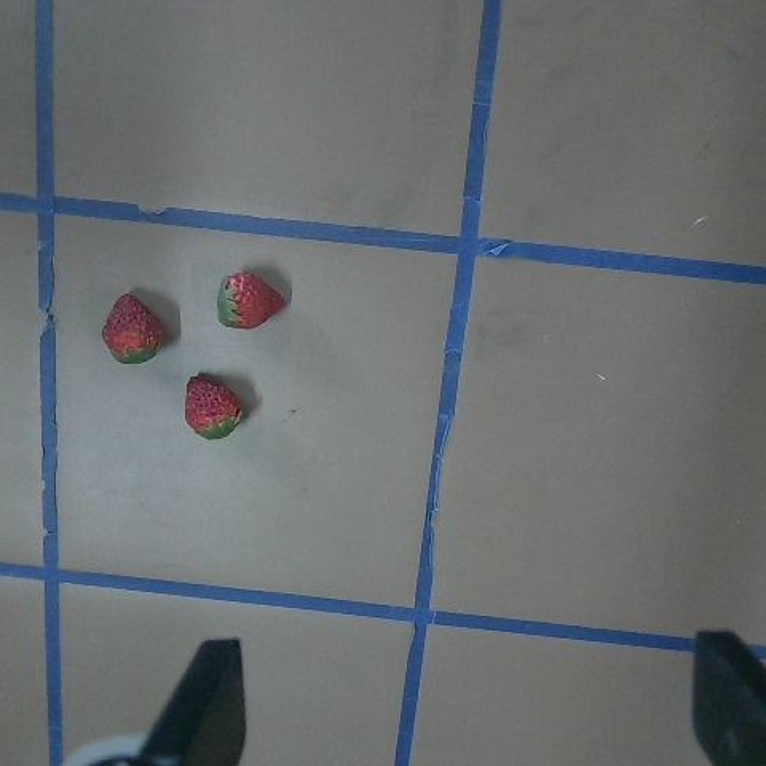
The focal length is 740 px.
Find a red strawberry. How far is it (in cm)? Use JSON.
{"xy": [248, 302], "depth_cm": 40.4}
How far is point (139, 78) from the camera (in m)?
0.404
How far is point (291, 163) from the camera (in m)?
0.413
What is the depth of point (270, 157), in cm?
41.2
